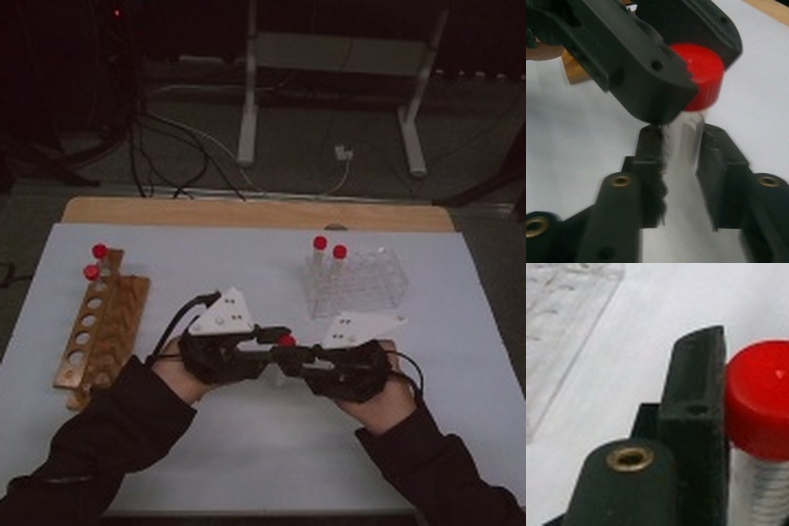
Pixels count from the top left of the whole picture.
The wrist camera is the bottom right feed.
> From where this photo was taken, how far away is the surface at <600, 396>?
326 mm
> How far away does the red cap at <777, 396> sit from the point where this was shot?
84 mm
> For this photo, is the surface at <775, 362> or the surface at <755, 271> closer to the camera?
The surface at <775, 362>
> If you measured from the camera, would the surface at <780, 434> or the surface at <597, 384> be closer?
The surface at <780, 434>
